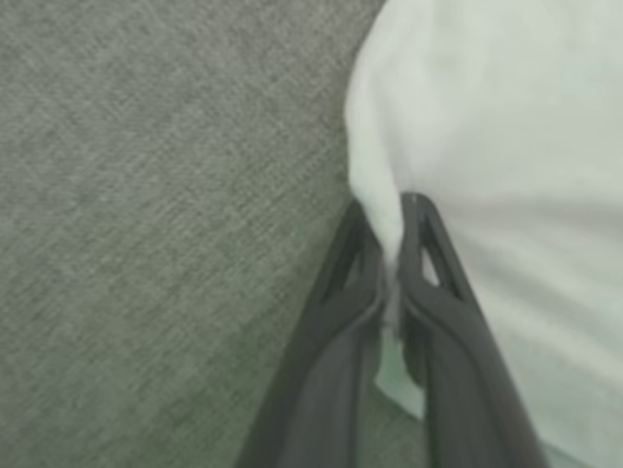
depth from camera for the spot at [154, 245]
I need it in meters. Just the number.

0.097

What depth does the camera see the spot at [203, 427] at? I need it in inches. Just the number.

3.9

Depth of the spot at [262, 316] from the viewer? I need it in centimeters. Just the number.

9.6

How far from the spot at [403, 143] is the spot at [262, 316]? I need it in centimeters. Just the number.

3.8

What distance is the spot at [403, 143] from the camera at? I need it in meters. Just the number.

0.099

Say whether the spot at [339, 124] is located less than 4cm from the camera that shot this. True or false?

false

